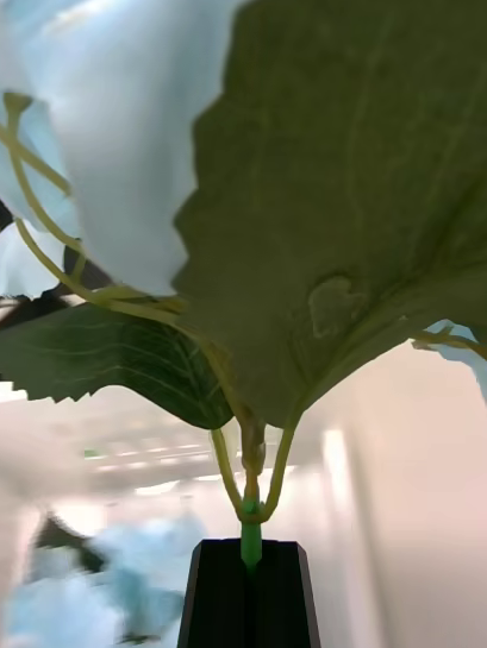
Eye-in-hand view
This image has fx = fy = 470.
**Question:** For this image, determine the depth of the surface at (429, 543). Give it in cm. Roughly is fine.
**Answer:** Roughly 31 cm from the viewpoint.

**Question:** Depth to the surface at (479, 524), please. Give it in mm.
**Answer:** Somewhere near 306 mm.

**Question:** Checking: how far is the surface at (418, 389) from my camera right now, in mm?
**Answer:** Approximately 362 mm.

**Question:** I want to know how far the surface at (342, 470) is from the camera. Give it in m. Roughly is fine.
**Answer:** Somewhere near 0.34 m.

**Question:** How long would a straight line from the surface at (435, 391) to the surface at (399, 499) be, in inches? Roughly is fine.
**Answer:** approx 3 in

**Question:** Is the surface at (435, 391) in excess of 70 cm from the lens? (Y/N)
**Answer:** N

